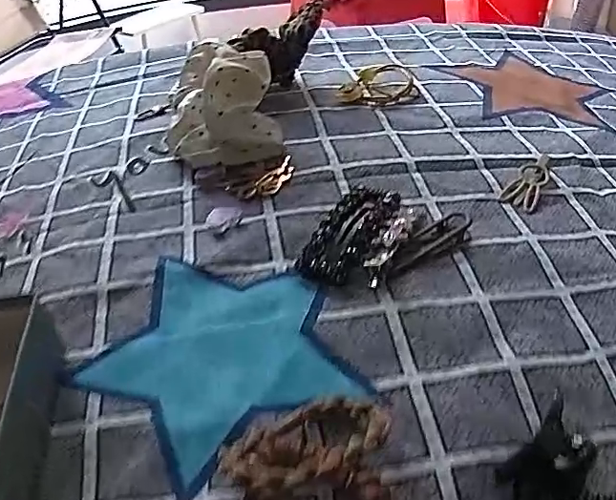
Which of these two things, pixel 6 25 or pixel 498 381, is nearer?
pixel 498 381

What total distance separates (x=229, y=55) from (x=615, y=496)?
1.019 ft

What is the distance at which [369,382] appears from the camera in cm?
22.7

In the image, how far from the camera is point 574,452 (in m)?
0.188

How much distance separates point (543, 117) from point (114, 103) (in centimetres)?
32.6

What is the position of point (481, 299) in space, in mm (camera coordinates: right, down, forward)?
(79, 20, 260)

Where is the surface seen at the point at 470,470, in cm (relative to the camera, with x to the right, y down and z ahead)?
(5.9, 7.6, 19.4)

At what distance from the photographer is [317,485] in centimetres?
19.2

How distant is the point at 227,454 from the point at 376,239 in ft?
0.441

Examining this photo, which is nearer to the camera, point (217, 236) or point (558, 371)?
point (558, 371)

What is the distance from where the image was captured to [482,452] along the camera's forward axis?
20.0 centimetres

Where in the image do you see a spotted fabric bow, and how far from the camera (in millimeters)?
(223,119), 339 millimeters

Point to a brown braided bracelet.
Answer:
(324, 472)

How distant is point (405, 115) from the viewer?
399 mm

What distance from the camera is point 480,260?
0.919 feet

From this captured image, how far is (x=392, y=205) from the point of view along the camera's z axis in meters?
0.312

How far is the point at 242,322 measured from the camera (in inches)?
9.98

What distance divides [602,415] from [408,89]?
0.279 meters

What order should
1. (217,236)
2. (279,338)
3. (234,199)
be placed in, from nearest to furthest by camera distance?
(279,338) → (217,236) → (234,199)
